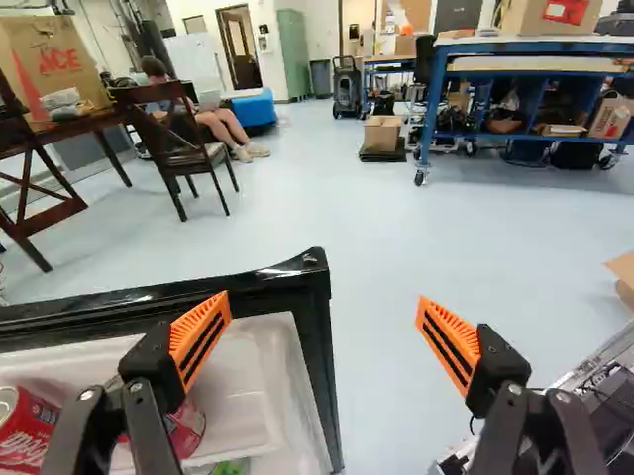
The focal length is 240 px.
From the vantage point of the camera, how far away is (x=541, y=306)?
106.3 cm

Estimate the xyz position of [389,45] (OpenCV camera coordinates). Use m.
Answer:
(0.969, -3.172, 3.628)

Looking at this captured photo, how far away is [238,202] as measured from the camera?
78.76 inches

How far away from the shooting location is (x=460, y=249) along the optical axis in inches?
54.68

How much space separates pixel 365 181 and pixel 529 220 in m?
1.259

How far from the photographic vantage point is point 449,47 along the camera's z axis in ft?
5.126

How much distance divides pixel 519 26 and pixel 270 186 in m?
2.077

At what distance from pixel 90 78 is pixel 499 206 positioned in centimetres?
315.1

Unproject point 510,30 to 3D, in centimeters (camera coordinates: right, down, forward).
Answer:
(122.2, -145.9, 151.3)

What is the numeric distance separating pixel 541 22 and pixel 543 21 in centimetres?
1.3

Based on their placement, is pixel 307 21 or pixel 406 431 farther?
pixel 307 21

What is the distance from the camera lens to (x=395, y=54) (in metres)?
3.567

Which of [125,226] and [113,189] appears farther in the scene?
[113,189]

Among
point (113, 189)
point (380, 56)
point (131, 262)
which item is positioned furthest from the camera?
point (380, 56)

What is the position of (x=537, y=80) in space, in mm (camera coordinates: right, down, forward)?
(1485, -1189, 1620)

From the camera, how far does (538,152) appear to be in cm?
228.8

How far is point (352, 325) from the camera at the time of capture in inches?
40.57

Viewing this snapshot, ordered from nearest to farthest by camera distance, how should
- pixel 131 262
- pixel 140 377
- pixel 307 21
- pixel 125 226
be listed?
pixel 140 377 < pixel 131 262 < pixel 125 226 < pixel 307 21

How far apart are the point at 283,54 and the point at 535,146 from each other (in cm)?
545.2

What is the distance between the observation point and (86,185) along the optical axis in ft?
8.328

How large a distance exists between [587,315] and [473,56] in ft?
5.676

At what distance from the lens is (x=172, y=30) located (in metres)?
5.281

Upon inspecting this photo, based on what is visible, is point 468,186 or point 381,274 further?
point 468,186
